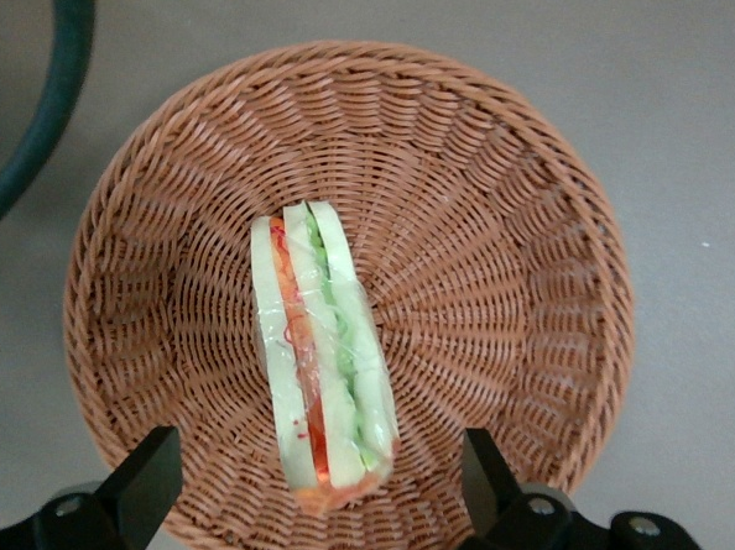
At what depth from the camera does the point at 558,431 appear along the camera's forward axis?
0.258 m

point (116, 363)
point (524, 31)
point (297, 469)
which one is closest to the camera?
point (297, 469)

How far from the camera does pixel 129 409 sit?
264 mm

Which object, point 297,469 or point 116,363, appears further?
point 116,363

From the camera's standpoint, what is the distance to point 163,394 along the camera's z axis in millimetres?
280

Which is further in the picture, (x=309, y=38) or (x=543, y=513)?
(x=309, y=38)

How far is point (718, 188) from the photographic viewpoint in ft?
0.958

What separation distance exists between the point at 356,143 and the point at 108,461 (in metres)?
0.223

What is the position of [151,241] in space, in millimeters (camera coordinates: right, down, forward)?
(-122, -19, 270)

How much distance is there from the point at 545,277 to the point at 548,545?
0.198m

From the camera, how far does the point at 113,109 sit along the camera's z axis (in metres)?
0.288

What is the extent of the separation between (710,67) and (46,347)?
0.442m

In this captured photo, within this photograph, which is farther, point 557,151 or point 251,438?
point 251,438

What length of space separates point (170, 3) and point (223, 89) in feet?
0.321

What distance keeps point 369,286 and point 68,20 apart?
0.238m

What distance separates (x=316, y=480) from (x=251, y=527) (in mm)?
114

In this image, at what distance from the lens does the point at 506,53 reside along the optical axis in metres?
0.284

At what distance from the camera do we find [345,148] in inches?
10.94

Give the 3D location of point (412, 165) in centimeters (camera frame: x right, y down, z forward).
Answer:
(2.6, -6.3, 27.8)

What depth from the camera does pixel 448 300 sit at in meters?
0.280

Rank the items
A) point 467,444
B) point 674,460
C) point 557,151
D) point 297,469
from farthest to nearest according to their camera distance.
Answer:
point 674,460, point 557,151, point 297,469, point 467,444

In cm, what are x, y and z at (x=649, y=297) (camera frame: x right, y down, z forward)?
(17.5, 1.4, 29.9)

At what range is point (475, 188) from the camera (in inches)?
11.05
